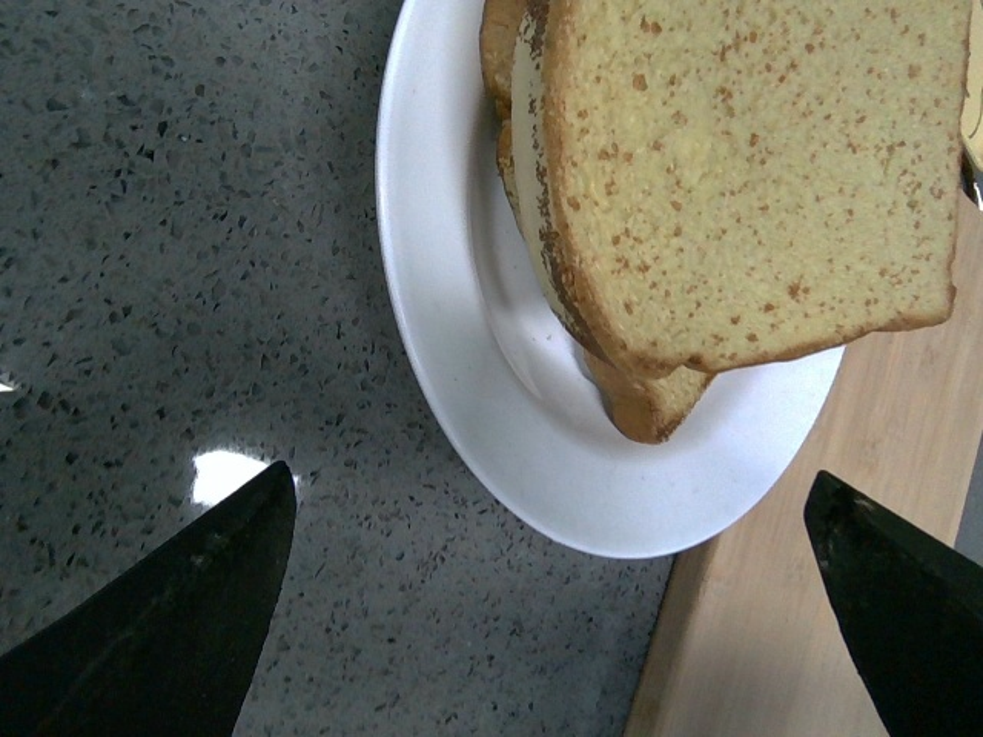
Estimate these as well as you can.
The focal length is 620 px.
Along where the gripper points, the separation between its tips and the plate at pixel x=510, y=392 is 5.1 cm.
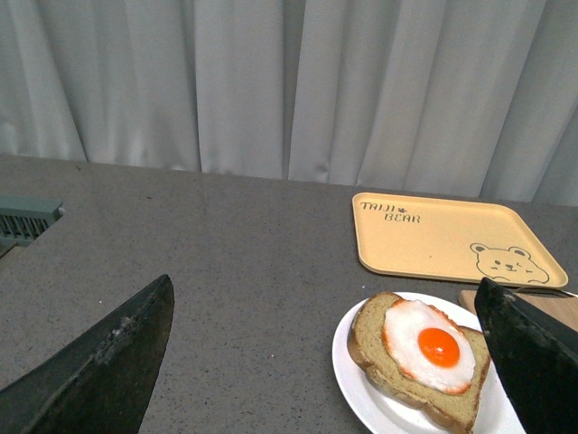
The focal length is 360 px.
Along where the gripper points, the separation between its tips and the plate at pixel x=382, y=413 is 12.0 cm.
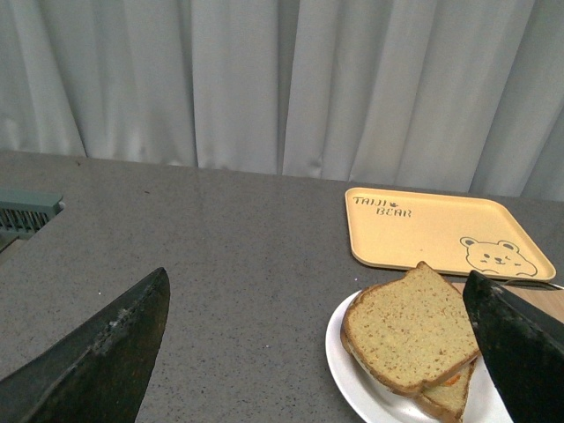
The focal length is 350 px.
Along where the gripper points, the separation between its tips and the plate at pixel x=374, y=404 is 11.4 cm.
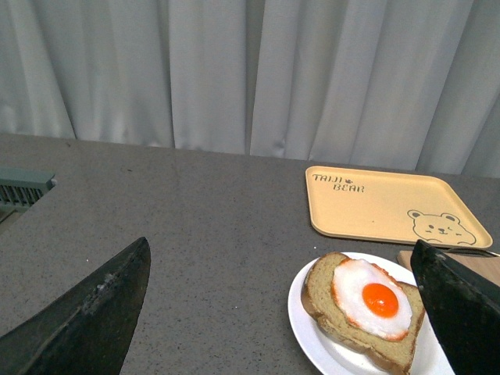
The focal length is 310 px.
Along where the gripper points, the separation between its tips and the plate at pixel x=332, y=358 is 11.7 cm.
